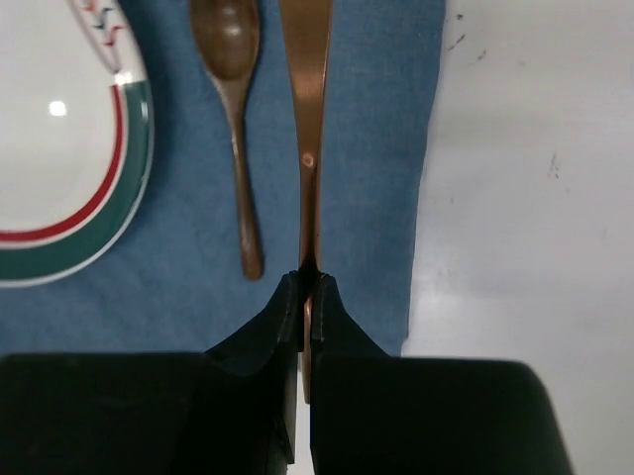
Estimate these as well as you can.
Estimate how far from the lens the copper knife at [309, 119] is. 11 cm
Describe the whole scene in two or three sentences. A blue cloth lies on a white surface that has a few dark marks on it. A white plate with a green and red rim sits at the left, with a brown spoon beside it. Two dark gripper fingers at the bottom are closed around a long, shiny, copper-brown utensil.
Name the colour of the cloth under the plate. The cloth is blue.
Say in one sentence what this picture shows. A dark gripper holds a long copper-brown utensil over a blue cloth, next to a brown spoon and a plate with a green and red rim.
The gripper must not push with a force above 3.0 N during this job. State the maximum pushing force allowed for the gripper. 3.0 N
